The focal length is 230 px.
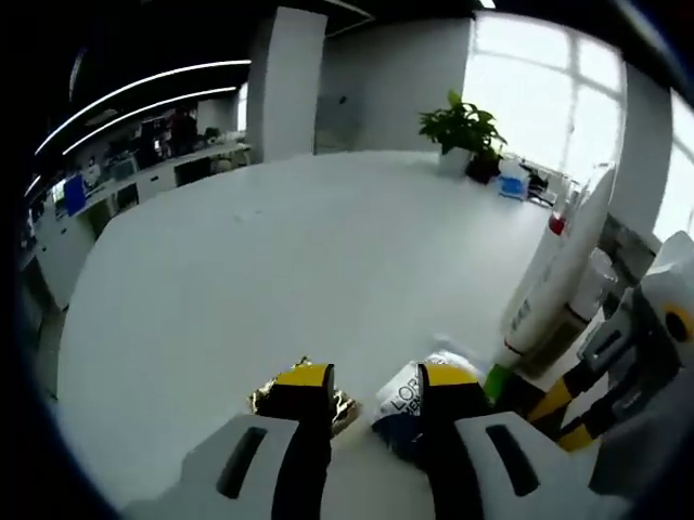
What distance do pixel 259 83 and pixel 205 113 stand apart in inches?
103.88

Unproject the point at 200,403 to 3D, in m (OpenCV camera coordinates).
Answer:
(-0.133, 0.107, 0.119)

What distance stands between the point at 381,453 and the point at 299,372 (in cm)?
8.7

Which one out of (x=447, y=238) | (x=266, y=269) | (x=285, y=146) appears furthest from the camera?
(x=285, y=146)

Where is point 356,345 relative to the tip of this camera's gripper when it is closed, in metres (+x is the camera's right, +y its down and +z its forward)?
(-0.009, 0.017, 0.066)

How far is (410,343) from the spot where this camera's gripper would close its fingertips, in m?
0.082

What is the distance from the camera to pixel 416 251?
1.057 feet

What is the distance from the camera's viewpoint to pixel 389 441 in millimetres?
120

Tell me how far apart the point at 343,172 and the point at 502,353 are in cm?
68.5

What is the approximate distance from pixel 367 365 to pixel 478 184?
877 mm

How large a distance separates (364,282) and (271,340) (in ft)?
0.399

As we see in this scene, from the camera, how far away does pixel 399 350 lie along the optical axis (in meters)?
0.188

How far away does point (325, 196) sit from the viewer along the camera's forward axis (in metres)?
0.488

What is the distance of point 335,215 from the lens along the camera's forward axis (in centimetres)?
40.5

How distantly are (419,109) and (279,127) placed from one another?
1.567 meters

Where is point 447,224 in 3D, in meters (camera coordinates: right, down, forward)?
(0.148, -0.081, 0.417)

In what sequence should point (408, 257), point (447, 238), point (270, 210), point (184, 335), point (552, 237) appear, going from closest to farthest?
point (552, 237) → point (184, 335) → point (408, 257) → point (447, 238) → point (270, 210)

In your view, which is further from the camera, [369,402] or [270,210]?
[270,210]

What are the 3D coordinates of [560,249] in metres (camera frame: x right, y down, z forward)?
(0.122, -0.011, 0.110)

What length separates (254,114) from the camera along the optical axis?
1912 millimetres

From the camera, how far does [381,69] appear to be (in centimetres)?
204.0

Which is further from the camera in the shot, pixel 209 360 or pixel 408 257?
pixel 408 257

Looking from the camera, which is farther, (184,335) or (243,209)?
(243,209)

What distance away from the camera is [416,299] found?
0.243 m

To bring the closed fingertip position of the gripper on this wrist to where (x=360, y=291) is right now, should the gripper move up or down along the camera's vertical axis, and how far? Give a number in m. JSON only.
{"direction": "up", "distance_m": 0.024}

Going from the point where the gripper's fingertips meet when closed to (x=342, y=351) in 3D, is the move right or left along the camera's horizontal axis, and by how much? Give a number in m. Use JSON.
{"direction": "left", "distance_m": 0.021}

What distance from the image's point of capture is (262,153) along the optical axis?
6.936 ft
